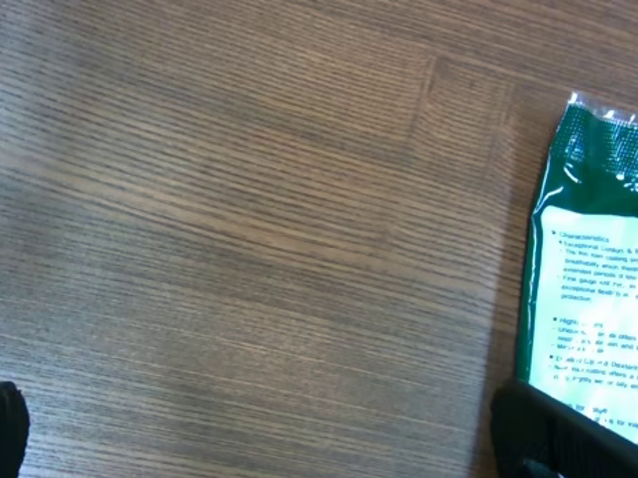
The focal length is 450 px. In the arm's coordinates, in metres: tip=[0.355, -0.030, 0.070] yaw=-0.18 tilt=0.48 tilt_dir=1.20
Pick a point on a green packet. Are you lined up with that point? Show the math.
Green packet: at (609, 339)
Going straight down, the gripper lands at: (236, 336)
Gap right in the image ≈ 0.148 m
Gap up in the image ≈ 0.001 m
Image right, in the arm's axes = (cos(yaw), sin(yaw)) = (cos(-0.18), sin(-0.18)) = (0.984, -0.179)
Image up, in the arm's axes = (-sin(yaw), cos(yaw)) = (0.179, 0.984)
Move = gap right × image right + gap up × image up = 0.148 × (0.984, -0.179) + 0.001 × (0.179, 0.984) = (0.146, -0.026) m
New position = tip + move = (0.355, -0.030) + (0.146, -0.026) = (0.501, -0.056) m
Length of the move = √(0.146² + (-0.026)²) = 0.148 m
Lined up (within 0.02 m)? 0.148 ≥ 0.02, so no
